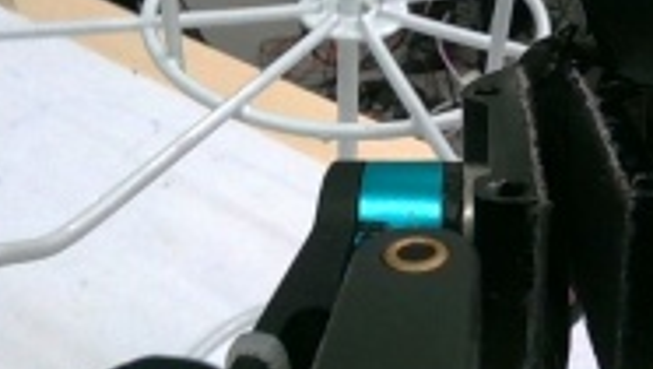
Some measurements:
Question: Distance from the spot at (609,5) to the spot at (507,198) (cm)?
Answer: 3.0 cm

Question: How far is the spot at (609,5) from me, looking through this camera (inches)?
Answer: 3.5 in

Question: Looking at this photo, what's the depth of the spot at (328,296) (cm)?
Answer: 7.8 cm

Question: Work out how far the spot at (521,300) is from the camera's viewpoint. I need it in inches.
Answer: 3.2 in

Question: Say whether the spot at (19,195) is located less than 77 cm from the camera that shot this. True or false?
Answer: true

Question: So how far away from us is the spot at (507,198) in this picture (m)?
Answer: 0.080 m

